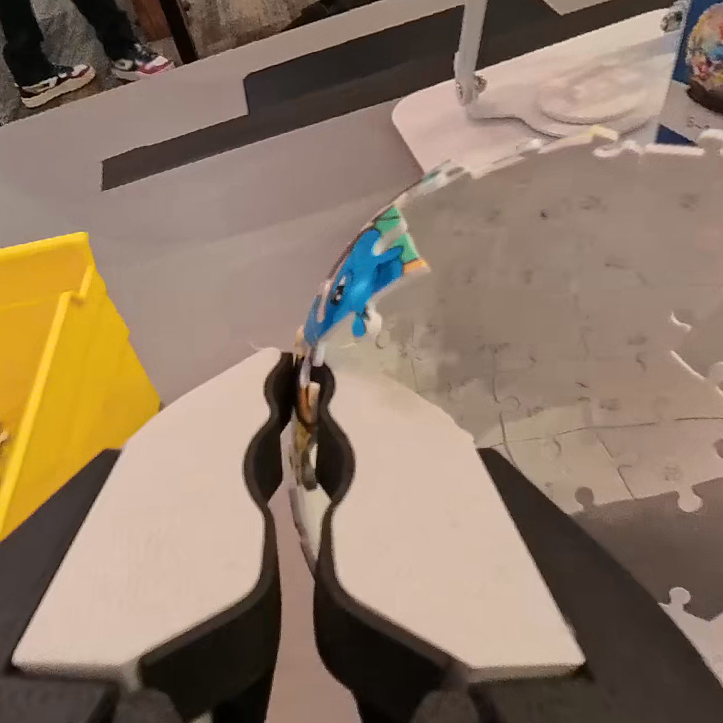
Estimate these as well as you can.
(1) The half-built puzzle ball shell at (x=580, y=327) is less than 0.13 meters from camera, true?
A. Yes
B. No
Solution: B
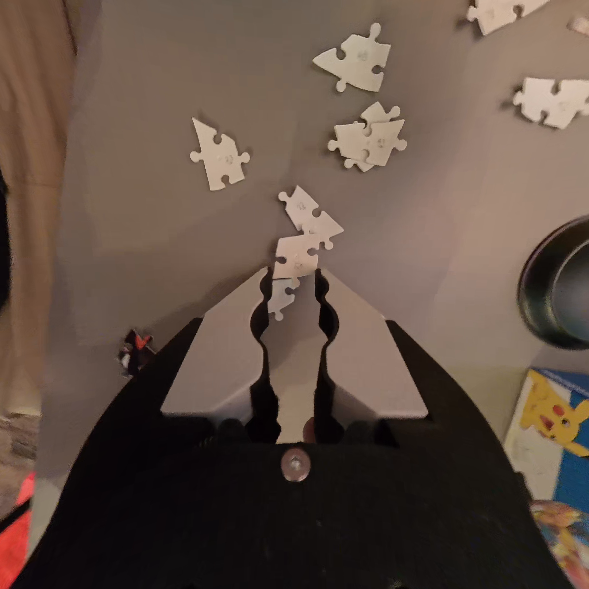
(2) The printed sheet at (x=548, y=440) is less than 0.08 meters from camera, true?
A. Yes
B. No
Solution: B
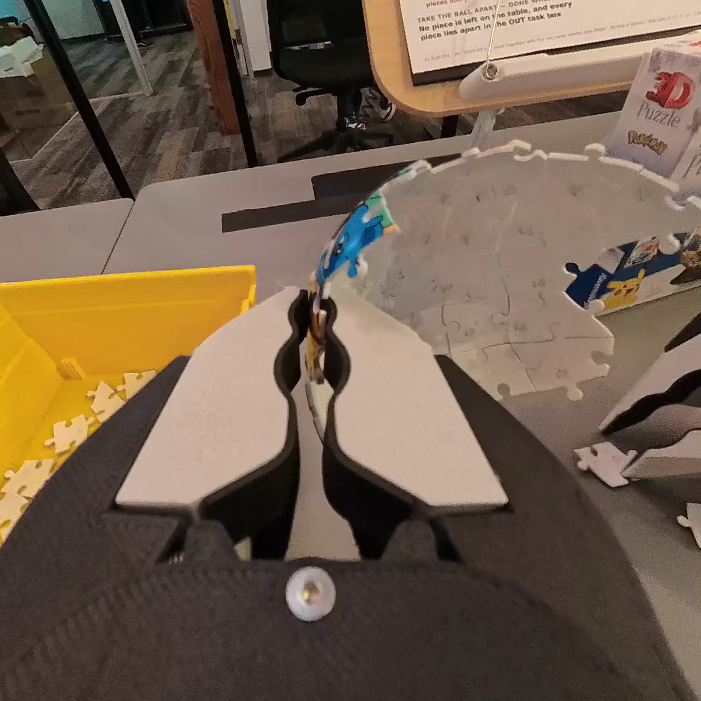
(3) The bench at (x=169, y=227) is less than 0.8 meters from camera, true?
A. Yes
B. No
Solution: A
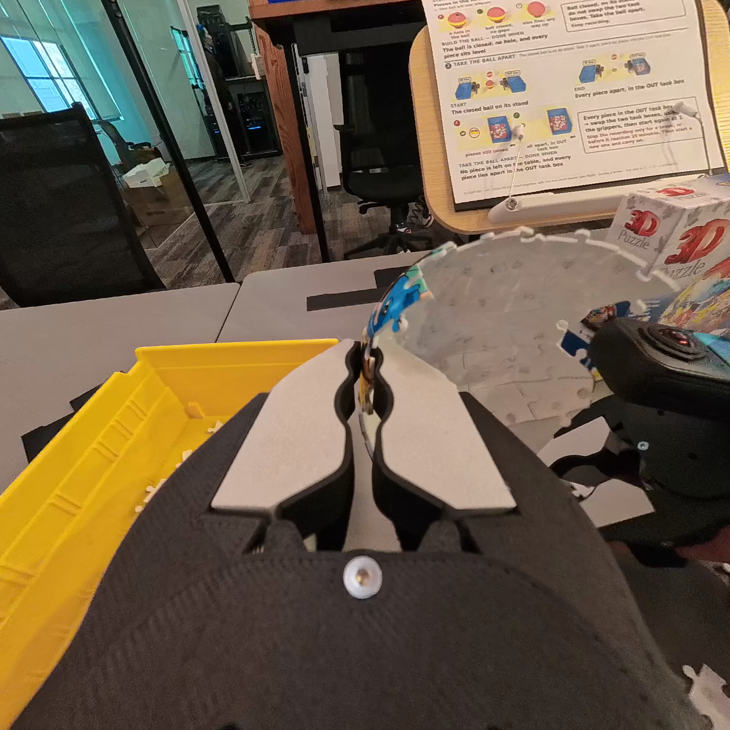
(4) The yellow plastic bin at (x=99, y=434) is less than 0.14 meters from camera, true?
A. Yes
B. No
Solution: B
